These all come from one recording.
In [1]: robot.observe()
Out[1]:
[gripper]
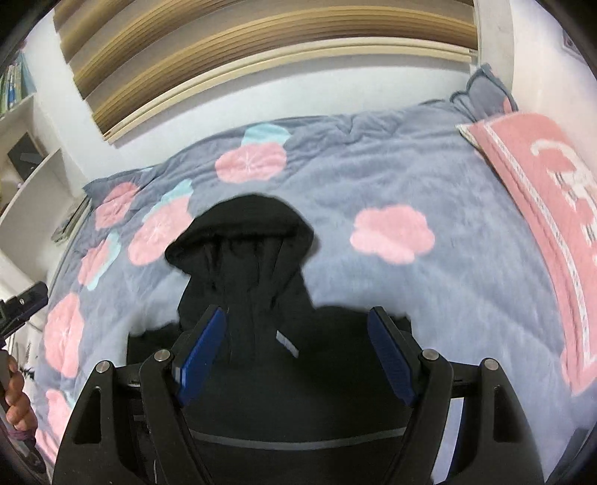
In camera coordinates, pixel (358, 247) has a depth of 0.37 m.
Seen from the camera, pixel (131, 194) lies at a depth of 0.67 m.
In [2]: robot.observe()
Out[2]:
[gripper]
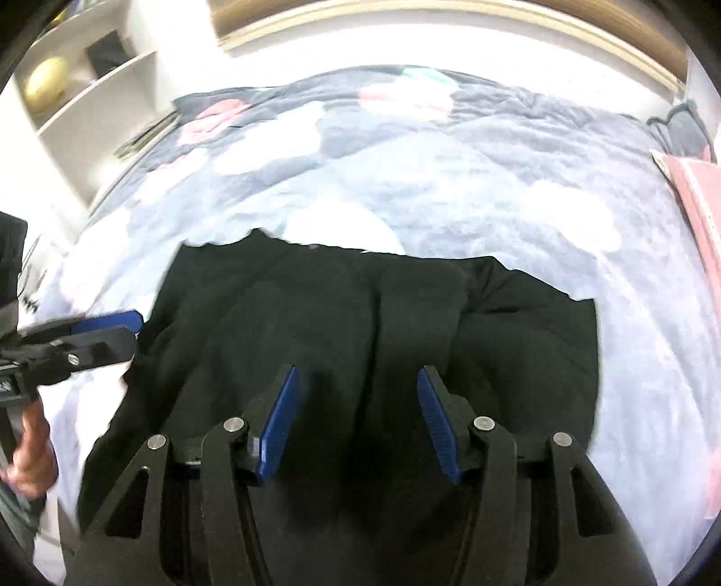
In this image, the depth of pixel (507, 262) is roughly 0.25 m.
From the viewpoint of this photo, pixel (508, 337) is 0.17 m away.
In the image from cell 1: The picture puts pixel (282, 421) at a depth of 0.22 m.
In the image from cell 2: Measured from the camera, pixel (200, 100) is 0.65 m away.
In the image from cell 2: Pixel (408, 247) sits 0.28 m from the camera.
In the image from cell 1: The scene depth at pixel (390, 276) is 0.33 m.
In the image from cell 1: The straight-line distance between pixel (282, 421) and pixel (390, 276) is 0.25 m.
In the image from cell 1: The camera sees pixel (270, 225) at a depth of 0.36 m.
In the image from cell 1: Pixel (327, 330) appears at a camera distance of 0.29 m.
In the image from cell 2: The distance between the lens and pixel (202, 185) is 0.42 m.
